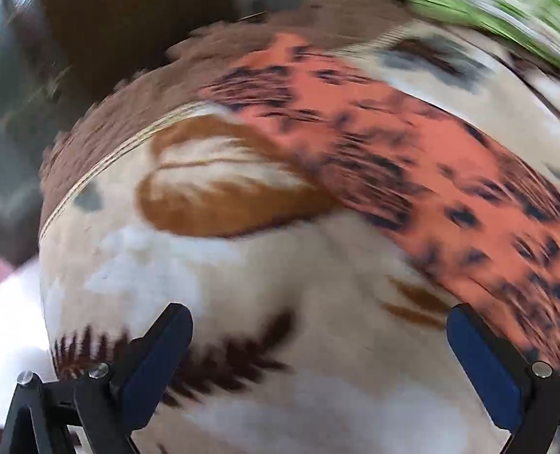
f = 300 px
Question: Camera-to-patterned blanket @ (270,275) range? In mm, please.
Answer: 176

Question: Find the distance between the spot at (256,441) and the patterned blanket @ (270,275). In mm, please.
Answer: 98

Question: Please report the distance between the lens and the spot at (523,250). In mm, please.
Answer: 152

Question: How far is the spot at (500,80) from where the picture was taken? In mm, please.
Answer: 234

